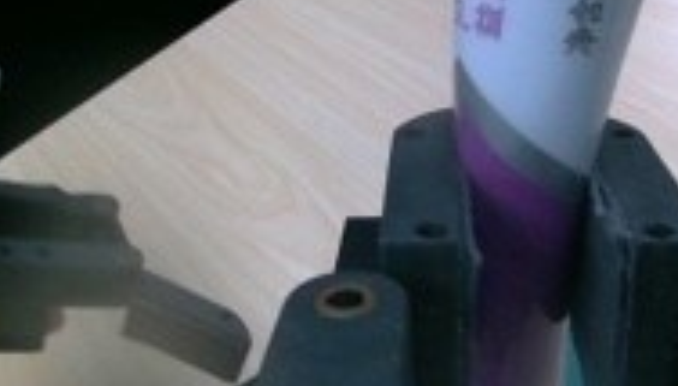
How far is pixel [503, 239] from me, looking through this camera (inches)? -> 3.6in
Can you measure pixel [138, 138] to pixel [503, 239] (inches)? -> 19.4in
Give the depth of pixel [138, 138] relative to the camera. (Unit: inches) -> 21.9in
